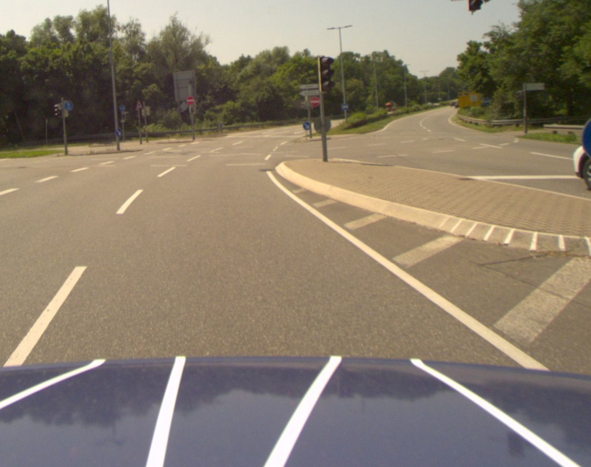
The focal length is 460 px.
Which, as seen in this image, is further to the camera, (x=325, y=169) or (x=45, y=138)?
(x=45, y=138)

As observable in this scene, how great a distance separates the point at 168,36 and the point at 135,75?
12699 mm

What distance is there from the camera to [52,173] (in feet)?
50.0

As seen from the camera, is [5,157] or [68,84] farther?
[68,84]

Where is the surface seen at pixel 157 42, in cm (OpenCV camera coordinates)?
(-1955, -2683, 6001)

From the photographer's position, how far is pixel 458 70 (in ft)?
184

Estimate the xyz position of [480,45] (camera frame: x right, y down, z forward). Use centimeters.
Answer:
(1992, -2097, 5417)

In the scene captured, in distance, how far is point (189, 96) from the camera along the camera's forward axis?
3802 centimetres

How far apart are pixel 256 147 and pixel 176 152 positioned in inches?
193

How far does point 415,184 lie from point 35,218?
26.0ft

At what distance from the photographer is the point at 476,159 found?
680 inches

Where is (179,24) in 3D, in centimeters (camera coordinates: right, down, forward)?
(-1794, -3229, 6613)

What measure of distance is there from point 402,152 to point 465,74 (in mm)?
40906

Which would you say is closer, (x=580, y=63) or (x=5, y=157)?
(x=5, y=157)

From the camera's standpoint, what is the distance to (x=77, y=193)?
1063 cm

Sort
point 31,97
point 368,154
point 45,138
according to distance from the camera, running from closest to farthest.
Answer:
point 368,154, point 31,97, point 45,138

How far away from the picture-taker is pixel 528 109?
1556 inches

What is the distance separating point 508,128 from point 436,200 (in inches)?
1294

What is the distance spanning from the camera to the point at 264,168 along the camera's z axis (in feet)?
50.8

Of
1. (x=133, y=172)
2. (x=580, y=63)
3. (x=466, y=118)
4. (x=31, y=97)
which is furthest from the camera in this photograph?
(x=466, y=118)

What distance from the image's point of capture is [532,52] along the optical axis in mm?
36182

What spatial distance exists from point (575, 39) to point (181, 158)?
3092cm

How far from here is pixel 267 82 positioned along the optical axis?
76.1 metres
